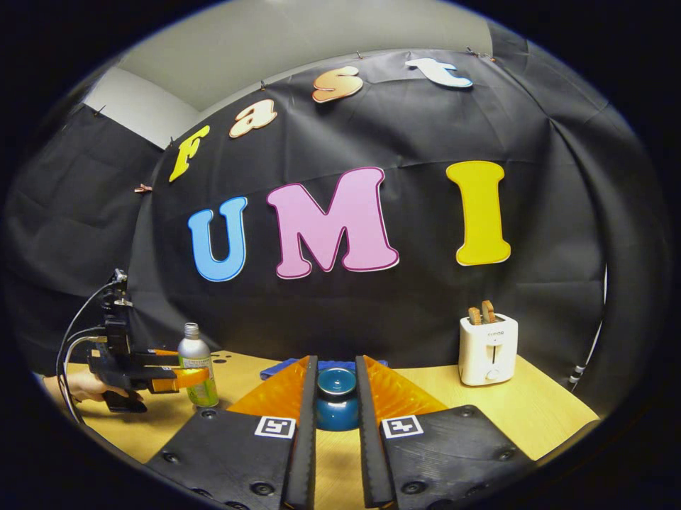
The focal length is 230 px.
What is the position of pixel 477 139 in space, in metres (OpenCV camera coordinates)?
(0.394, -0.379, 0.484)

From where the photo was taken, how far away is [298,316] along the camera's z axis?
27.45 inches

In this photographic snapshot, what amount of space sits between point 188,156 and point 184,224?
581mm

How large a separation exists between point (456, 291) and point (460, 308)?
0.056 meters

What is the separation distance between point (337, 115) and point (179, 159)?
44.09 inches

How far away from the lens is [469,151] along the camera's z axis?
0.496 metres

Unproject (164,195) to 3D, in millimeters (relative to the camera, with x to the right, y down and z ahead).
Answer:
(-1086, -434, 1053)

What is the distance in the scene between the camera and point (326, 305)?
0.663 m

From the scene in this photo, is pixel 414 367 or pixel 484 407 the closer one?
pixel 484 407

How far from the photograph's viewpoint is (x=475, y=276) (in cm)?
51.2

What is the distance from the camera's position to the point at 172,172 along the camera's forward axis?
1.084m

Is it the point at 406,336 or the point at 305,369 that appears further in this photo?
the point at 406,336

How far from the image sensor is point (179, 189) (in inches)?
39.07

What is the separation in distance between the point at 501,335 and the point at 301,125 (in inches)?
38.92

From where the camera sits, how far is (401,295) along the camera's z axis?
1.934 ft

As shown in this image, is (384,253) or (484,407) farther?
(384,253)

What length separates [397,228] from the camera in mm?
585
